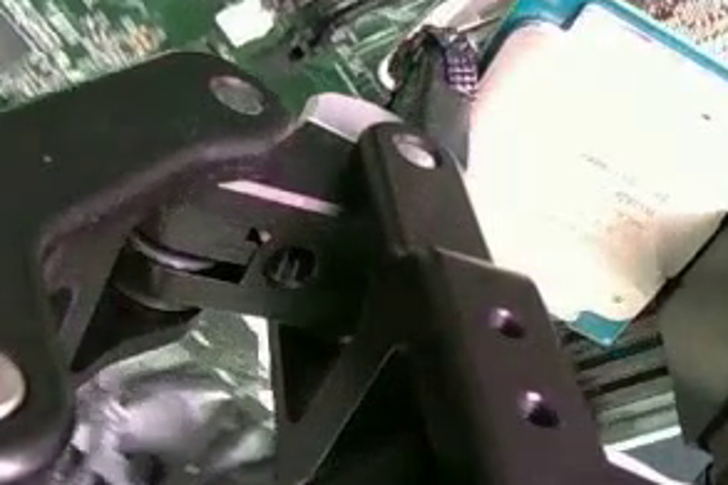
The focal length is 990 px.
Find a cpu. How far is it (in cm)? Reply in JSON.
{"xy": [629, 140], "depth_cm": 14.8}
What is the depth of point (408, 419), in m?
0.089
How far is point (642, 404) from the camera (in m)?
0.264
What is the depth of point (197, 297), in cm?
10.7
